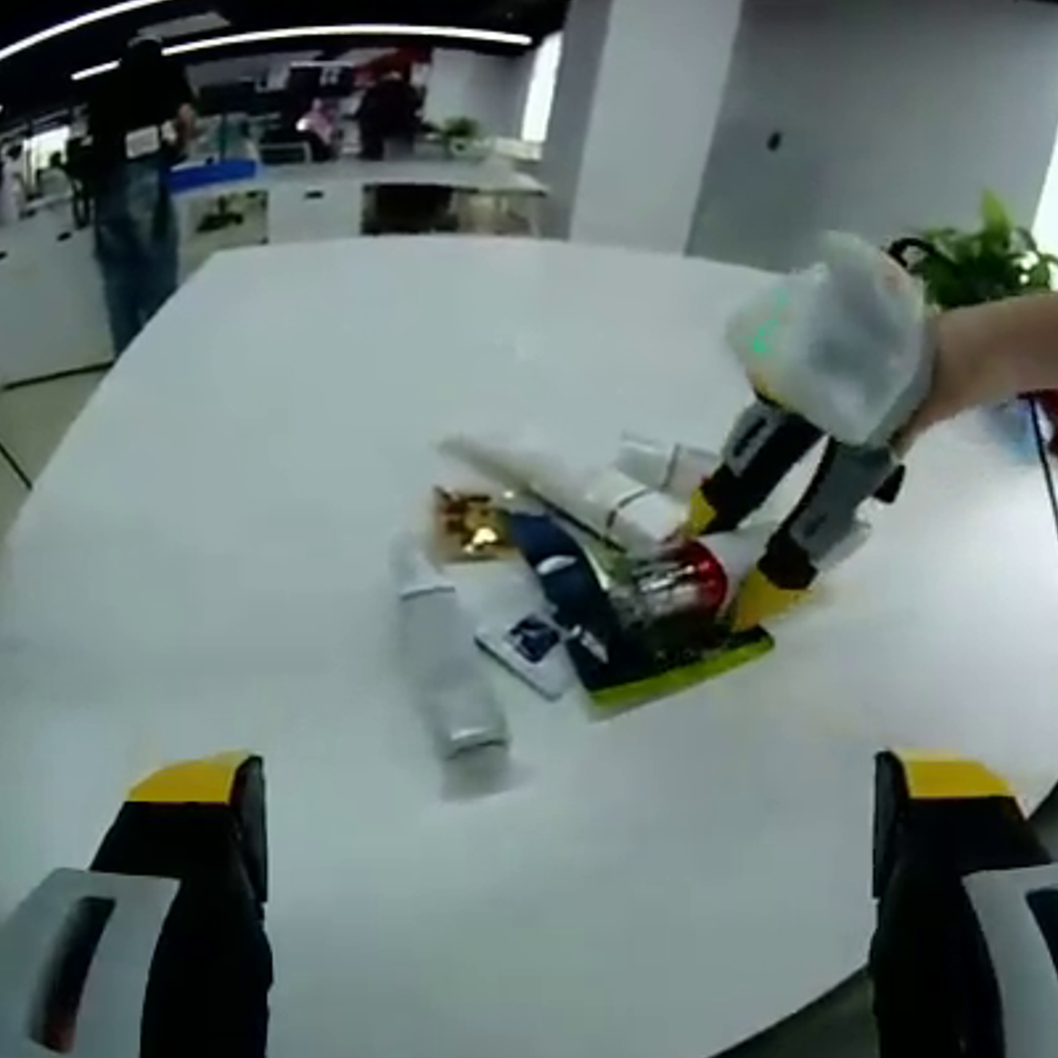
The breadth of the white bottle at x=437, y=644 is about 1.3 in.
